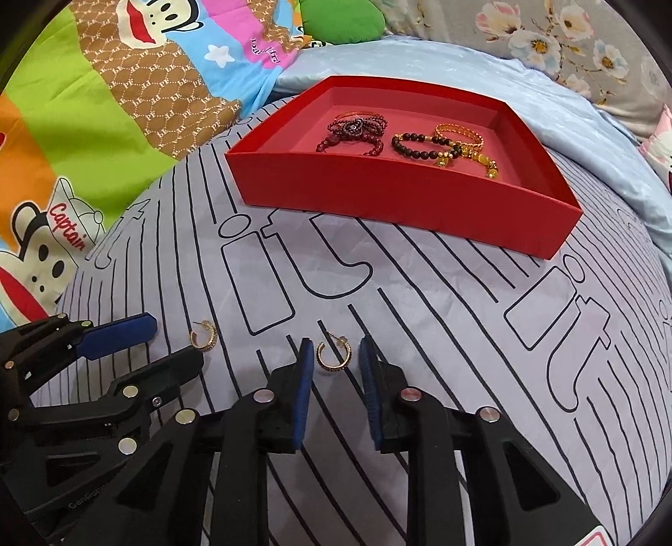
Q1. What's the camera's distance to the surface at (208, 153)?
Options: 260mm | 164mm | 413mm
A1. 260mm

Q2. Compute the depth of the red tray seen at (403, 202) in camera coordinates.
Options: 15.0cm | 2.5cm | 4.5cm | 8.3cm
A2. 15.0cm

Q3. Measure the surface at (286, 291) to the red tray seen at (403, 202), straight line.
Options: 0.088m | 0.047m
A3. 0.088m

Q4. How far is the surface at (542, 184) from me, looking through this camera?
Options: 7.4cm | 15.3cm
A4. 15.3cm

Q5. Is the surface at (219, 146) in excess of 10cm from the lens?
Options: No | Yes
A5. Yes

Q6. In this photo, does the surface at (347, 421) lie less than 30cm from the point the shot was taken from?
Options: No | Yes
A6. Yes

